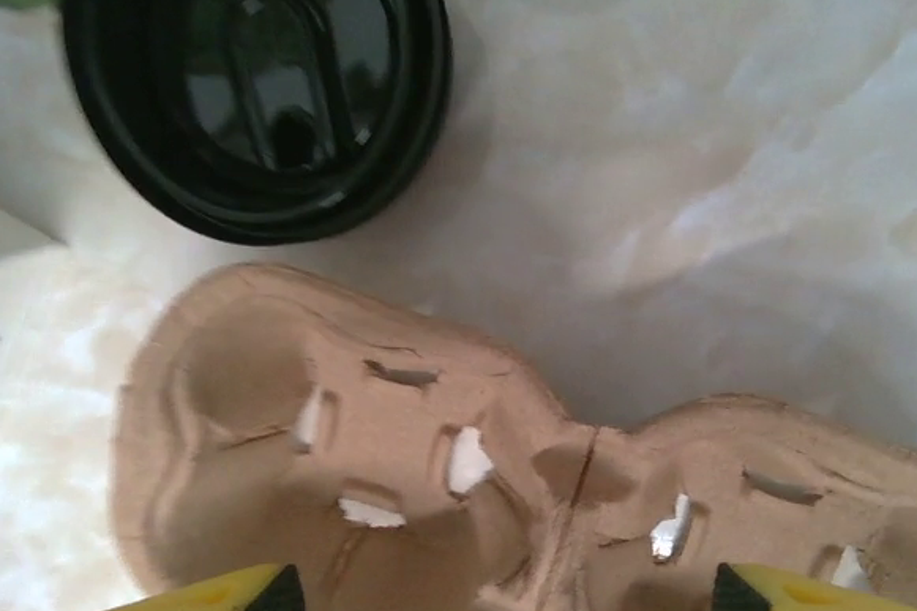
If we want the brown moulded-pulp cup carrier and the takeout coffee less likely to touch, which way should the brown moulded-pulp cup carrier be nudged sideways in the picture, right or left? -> right
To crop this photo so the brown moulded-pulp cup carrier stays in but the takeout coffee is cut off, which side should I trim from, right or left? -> left
